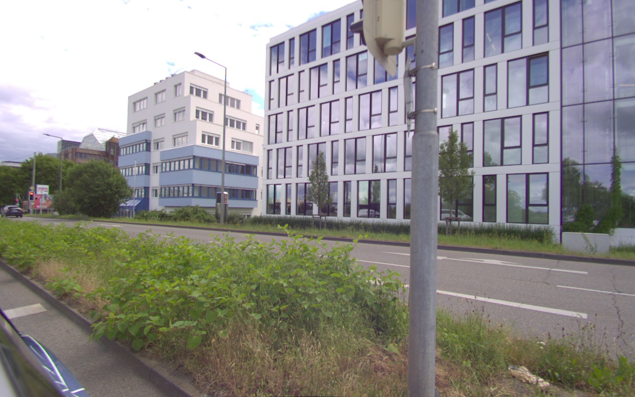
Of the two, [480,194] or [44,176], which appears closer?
[480,194]

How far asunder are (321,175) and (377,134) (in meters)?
5.95

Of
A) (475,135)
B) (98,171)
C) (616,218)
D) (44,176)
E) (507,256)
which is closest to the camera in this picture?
(507,256)

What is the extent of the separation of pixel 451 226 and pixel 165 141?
44.9m

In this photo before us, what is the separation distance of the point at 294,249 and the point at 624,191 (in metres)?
19.1

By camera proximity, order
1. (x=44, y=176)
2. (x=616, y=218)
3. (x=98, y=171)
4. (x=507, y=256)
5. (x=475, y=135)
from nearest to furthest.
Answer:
(x=507, y=256) < (x=616, y=218) < (x=475, y=135) < (x=98, y=171) < (x=44, y=176)

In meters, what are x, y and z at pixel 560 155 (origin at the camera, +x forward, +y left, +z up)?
(18.86, -14.14, 2.34)

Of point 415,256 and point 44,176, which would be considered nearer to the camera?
point 415,256

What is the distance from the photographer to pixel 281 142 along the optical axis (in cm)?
3265

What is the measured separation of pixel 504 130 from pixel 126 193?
113 feet

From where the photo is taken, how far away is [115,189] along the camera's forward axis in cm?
3364

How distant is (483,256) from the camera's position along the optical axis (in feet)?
31.4

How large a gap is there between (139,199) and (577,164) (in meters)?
55.0

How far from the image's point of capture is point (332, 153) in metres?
29.2

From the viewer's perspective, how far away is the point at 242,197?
179 feet

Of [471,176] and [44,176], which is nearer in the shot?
[471,176]

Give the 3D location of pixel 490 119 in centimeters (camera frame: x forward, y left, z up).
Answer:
(2127, -1147, 486)

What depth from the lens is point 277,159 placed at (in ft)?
109

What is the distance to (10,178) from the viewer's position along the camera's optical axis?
78040 millimetres

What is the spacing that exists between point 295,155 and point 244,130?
84.0 feet

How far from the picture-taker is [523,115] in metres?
20.1

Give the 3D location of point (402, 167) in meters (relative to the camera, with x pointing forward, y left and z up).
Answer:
(24.80, -6.77, 2.16)

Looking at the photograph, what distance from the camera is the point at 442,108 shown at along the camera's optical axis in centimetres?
193
